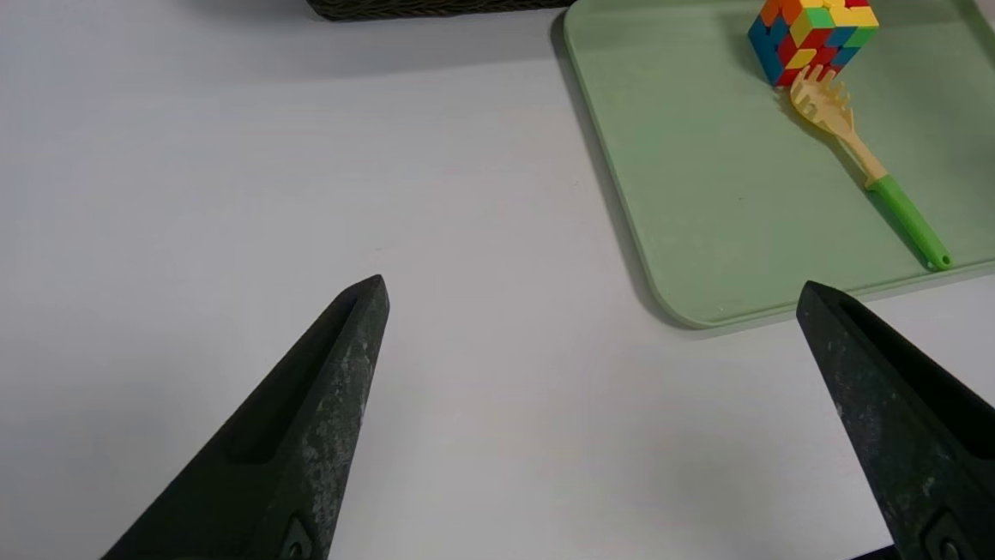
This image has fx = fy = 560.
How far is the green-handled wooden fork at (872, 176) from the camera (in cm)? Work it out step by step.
Real size: about 17.3 cm
Edge pixels: (801, 70), (934, 268)
Apparent size = sqrt((934 - 801)^2 + (268 - 70)^2) = 239 px
Depth = focal length * real size / apparent size = 560 * 17.3 / 239 = 40.5 cm
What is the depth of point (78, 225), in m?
0.301
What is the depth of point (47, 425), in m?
0.265
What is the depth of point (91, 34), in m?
0.345
